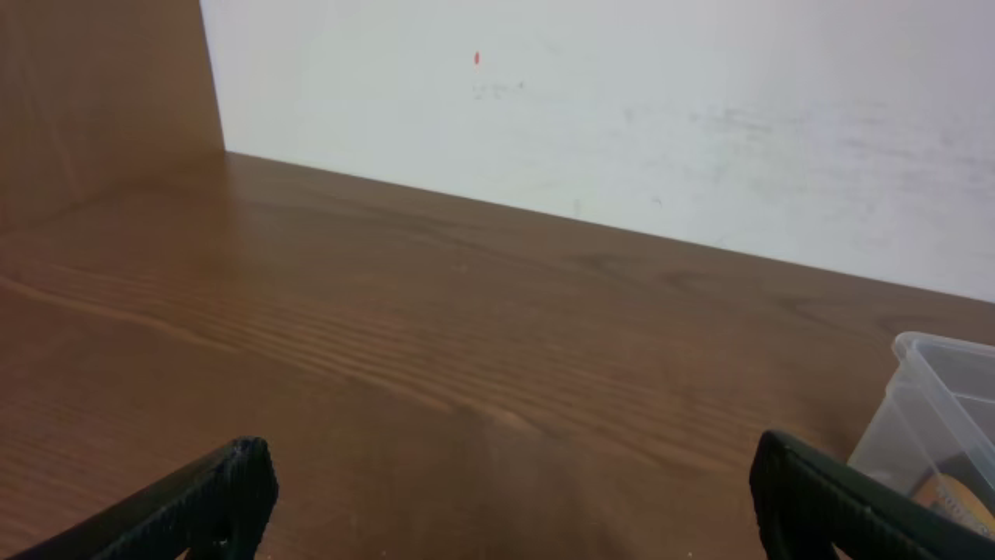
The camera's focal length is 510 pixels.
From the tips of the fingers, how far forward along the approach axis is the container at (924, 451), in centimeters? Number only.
10.7
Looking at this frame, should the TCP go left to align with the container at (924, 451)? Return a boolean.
false
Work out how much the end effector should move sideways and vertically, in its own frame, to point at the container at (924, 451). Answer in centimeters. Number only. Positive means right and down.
(20.0, 10.5)
